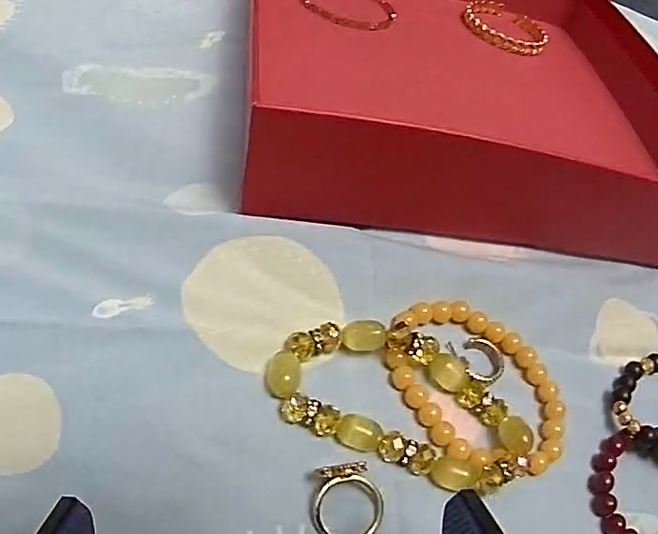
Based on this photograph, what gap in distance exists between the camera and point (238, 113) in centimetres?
24.9

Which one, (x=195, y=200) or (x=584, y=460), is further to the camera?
(x=195, y=200)

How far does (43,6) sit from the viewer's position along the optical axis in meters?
0.289

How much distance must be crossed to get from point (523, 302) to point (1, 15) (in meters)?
0.317

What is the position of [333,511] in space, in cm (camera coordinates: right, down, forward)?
(0.2, 6.8, 15.1)

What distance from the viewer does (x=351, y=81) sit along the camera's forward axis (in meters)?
0.280

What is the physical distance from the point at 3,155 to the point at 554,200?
0.219m

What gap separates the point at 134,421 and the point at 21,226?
3.52 inches

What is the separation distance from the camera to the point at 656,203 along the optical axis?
21.0cm

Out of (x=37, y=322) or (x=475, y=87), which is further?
(x=475, y=87)

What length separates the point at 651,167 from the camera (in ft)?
0.986

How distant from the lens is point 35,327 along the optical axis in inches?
6.56

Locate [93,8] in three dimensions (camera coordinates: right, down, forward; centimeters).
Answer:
(-13.1, -15.5, 29.3)

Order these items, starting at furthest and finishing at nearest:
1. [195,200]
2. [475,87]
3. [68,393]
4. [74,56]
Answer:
[475,87]
[74,56]
[195,200]
[68,393]

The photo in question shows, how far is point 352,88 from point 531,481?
7.68 inches

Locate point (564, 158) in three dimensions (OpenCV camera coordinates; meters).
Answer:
(0.084, -0.040, 0.191)

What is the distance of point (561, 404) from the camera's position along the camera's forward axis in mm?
184

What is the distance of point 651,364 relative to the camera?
205 mm

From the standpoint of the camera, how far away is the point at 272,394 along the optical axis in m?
0.169

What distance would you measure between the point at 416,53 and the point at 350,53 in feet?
0.137

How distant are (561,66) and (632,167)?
0.312 feet

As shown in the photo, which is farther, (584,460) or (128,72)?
(128,72)

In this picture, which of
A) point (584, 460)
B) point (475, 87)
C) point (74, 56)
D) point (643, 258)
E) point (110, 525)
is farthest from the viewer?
point (475, 87)
